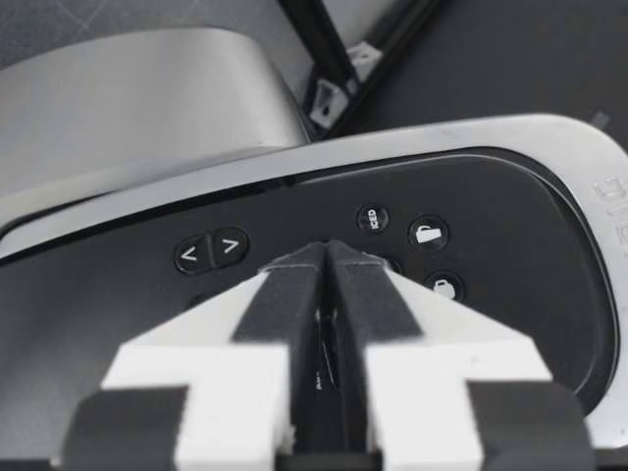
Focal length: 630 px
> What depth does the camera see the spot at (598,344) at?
About 16 cm.
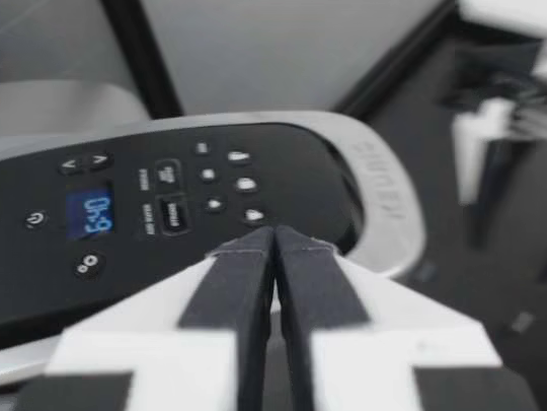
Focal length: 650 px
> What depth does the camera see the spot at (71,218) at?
About 23 cm.
